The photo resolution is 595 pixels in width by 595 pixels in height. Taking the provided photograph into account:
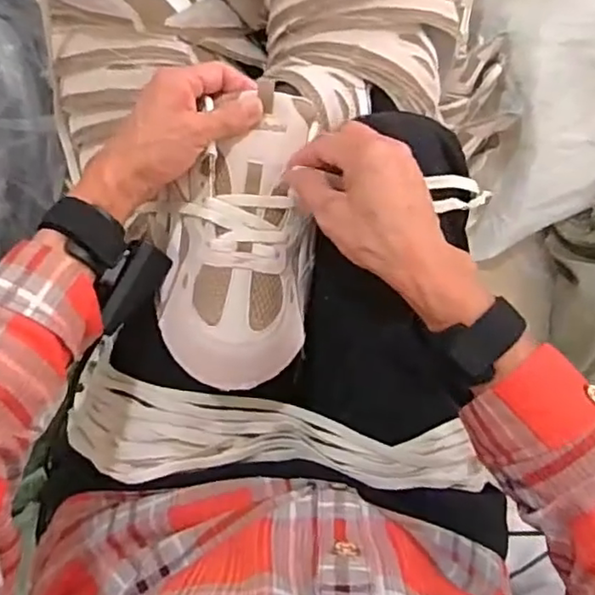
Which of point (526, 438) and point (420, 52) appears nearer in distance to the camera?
point (526, 438)

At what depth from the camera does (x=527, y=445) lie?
33.3 cm

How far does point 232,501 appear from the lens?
0.394 metres

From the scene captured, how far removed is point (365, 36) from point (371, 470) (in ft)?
1.076

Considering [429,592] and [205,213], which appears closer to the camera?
[429,592]

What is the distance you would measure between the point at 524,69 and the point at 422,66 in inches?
12.90

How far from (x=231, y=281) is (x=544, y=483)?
223mm

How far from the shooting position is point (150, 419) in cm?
43.5

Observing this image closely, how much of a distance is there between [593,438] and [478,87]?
1.656 feet

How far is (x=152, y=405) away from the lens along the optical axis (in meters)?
0.436

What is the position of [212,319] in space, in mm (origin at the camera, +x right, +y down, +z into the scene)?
(-56, 14, 404)

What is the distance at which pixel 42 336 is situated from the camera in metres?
0.349

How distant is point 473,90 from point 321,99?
333 mm

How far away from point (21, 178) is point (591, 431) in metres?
0.585

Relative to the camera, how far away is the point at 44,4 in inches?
19.21

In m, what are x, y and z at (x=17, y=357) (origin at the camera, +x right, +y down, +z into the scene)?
(-0.153, 0.033, 0.338)

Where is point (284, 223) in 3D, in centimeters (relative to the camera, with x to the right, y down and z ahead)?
(-0.9, -5.1, 43.3)

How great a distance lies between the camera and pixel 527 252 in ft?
2.736

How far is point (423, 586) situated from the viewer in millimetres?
284

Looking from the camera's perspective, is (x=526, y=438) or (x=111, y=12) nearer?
(x=526, y=438)

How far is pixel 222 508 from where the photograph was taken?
0.392 metres

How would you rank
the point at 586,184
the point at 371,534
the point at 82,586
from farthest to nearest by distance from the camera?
the point at 586,184 → the point at 82,586 → the point at 371,534

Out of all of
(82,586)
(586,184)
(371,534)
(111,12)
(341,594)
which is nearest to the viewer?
(341,594)
